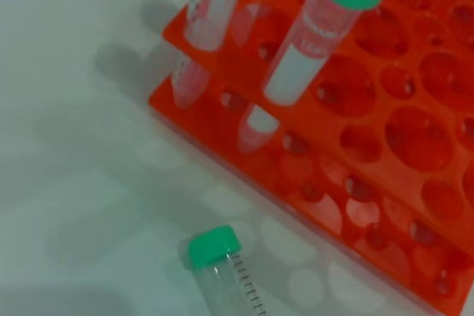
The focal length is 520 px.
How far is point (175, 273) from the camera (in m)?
0.215
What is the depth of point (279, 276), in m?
0.226
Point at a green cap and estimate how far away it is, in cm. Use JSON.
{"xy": [211, 245], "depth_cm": 20.4}
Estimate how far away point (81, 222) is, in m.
0.214
